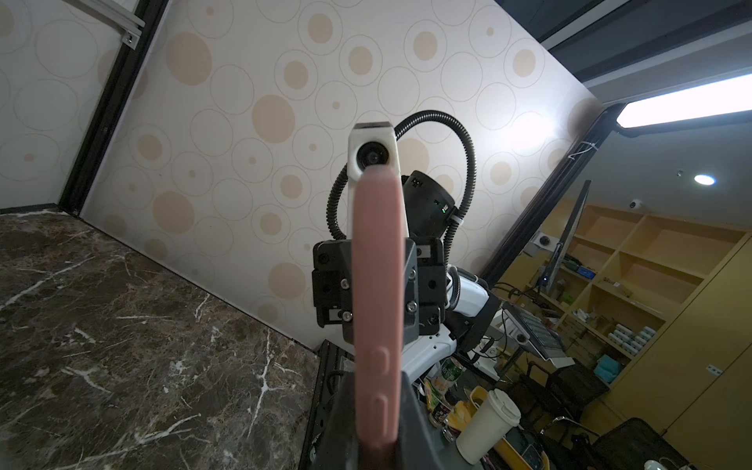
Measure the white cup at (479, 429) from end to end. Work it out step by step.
Physical span: about 20.0 cm
Edge pixels: (458, 450), (512, 400)
Apparent span = sqrt((512 - 458)^2 + (450 - 400)^2) = 74 px
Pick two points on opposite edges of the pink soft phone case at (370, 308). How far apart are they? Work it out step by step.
Physical span: about 1.1 cm
Edge pixels: (352, 308), (403, 309)
Apparent span = sqrt((403 - 352)^2 + (309 - 308)^2) = 51 px
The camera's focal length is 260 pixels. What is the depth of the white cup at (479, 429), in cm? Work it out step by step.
Distance = focal length * physical span / apparent span = 260 * 20.0 / 74 = 70.3 cm
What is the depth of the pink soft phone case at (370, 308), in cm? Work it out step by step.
Distance = focal length * physical span / apparent span = 260 * 1.1 / 51 = 5.6 cm
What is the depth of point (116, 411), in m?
0.371
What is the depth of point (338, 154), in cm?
68.1
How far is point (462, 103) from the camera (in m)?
0.666
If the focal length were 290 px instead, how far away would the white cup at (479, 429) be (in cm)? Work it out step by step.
Distance = focal length * physical span / apparent span = 290 * 20.0 / 74 = 78.4 cm
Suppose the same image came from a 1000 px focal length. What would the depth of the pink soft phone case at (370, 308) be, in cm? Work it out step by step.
Distance = focal length * physical span / apparent span = 1000 * 1.1 / 51 = 21.6 cm
